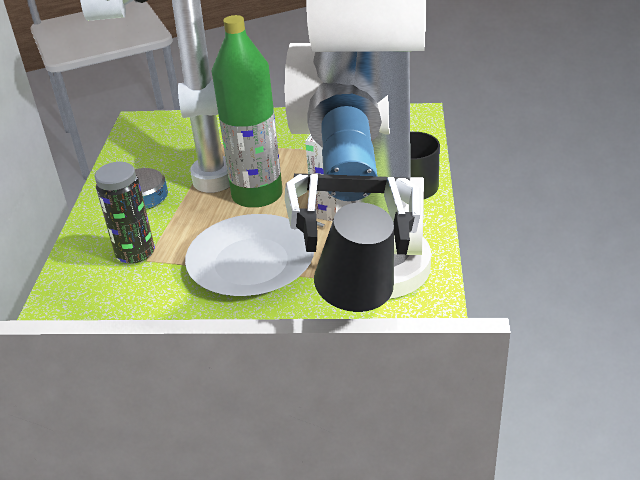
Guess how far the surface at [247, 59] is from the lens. Around 1.22 metres
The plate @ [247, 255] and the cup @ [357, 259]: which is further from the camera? The plate
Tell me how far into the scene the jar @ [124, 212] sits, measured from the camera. Around 1.21 metres
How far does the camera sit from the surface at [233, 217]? Around 1.32 metres
